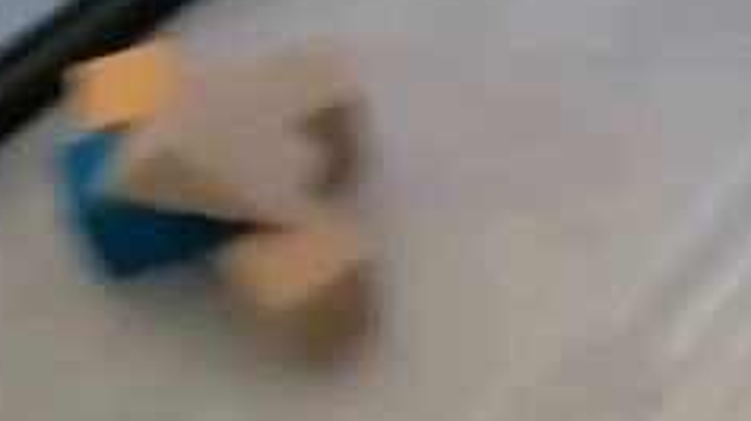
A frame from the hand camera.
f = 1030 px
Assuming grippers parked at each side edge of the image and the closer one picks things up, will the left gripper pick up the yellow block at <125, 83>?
yes
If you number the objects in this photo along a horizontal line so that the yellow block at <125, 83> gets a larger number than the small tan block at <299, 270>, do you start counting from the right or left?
right
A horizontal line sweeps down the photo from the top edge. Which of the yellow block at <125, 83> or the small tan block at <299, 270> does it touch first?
the yellow block
